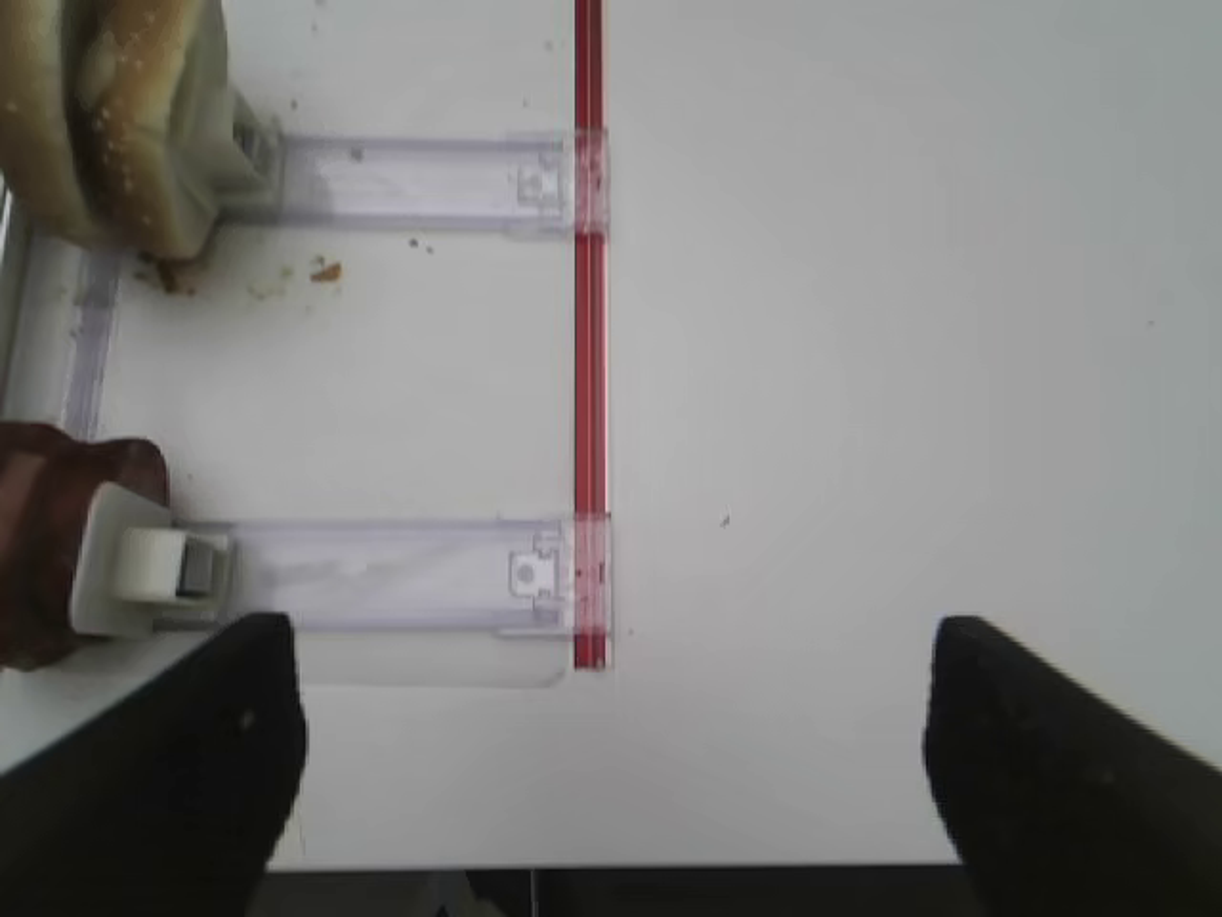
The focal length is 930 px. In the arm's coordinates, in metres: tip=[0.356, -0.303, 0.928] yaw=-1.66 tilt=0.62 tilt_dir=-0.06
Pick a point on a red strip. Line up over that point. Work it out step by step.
Red strip: pixel (592, 247)
Where the gripper would land: (621, 668)
Error right in the image ≈ -0.011 m
Error up in the image ≈ 0.143 m
Image right, in the arm's axes = (cos(yaw), sin(yaw)) = (cos(-1.66), sin(-1.66)) = (-0.089, -0.996)
Image up, in the arm's axes = (-sin(yaw), cos(yaw)) = (0.996, -0.089)
Move = error right × image right + error up × image up = -0.011 × (-0.089, -0.996) + 0.143 × (0.996, -0.089) = (0.143, -0.002) m
New position = tip + move = (0.356, -0.303) + (0.143, -0.002) = (0.499, -0.305) m
Length of the move = √(0.143² + (-0.002)²) = 0.143 m
Lined up to begin with (within 0.02 m)? 0.143 ≥ 0.02, so no
